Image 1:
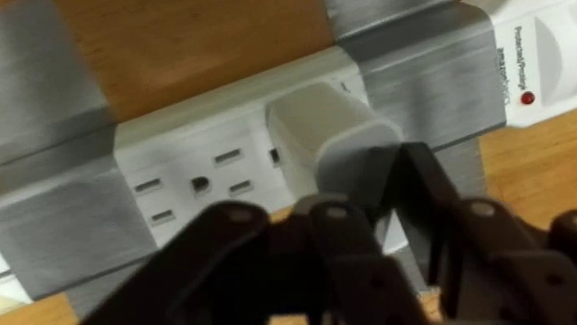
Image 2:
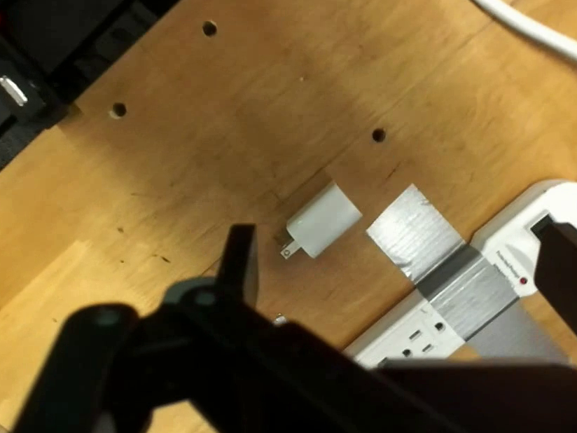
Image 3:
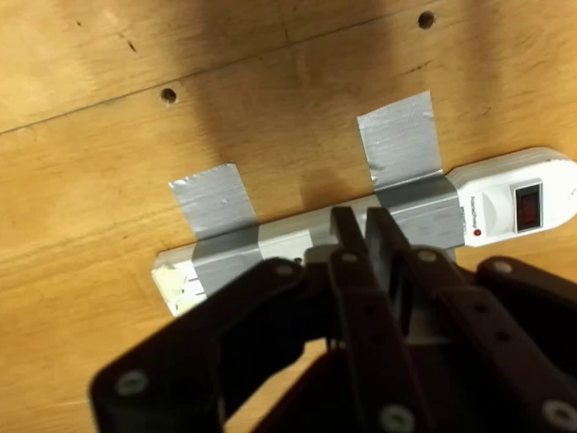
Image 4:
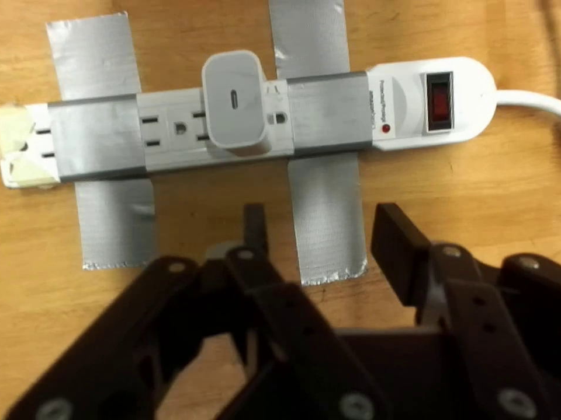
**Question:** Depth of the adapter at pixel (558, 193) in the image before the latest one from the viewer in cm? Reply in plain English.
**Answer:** Close to 27.4 centimeters.

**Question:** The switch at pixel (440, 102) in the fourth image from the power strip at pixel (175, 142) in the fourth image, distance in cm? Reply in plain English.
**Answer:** Just about 15.7 centimeters.

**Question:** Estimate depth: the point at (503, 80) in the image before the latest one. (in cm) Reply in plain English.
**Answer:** 27.4 centimeters or so.

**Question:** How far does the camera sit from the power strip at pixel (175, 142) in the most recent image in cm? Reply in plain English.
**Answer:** Estimated at 24.1 centimeters.

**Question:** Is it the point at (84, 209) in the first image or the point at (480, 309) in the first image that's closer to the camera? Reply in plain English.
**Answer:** The point at (480, 309) in the first image, I think.

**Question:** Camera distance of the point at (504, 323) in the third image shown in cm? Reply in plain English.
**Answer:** The point at (504, 323) in the third image shown sits about 9.1 centimeters away.

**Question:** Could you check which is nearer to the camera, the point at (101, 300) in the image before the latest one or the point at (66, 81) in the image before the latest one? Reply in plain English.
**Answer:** The point at (66, 81) in the image before the latest one is nearer.

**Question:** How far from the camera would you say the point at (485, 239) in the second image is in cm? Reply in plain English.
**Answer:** Around 33.7 centimeters.

